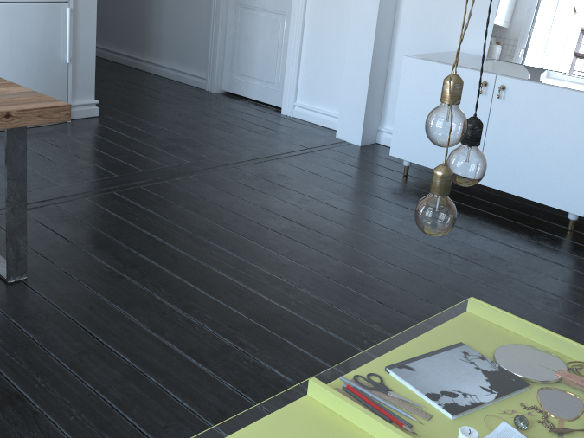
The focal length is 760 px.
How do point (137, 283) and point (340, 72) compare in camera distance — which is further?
point (340, 72)

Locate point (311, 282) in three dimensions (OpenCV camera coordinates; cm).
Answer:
(8, 26, 317)

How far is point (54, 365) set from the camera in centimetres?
241

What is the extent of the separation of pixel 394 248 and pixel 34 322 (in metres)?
1.70

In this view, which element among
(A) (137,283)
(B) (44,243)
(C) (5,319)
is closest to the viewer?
(C) (5,319)

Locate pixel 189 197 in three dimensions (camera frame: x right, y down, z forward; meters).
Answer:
(-0.54, -0.11, 3.97)

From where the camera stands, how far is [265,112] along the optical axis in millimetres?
5954

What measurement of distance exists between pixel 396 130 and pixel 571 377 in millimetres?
5891

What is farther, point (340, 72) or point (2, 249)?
point (340, 72)

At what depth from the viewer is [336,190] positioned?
4.32 metres

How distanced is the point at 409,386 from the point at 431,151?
17.5ft

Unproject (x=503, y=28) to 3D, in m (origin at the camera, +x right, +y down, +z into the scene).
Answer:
(1.27, -1.14, 4.58)

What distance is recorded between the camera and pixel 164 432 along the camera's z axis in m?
2.17

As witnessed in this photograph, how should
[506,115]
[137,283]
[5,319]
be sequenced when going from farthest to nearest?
[506,115] → [137,283] → [5,319]

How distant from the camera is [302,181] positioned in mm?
4424

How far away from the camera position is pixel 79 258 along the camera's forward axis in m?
3.14

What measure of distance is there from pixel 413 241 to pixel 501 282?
19.3 inches

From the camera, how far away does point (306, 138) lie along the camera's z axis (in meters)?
5.33

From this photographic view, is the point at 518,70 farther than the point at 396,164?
Yes

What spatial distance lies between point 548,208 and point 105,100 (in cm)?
333

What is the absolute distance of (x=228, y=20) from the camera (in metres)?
6.28

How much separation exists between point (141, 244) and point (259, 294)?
0.66 meters

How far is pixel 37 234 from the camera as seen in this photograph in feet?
10.9
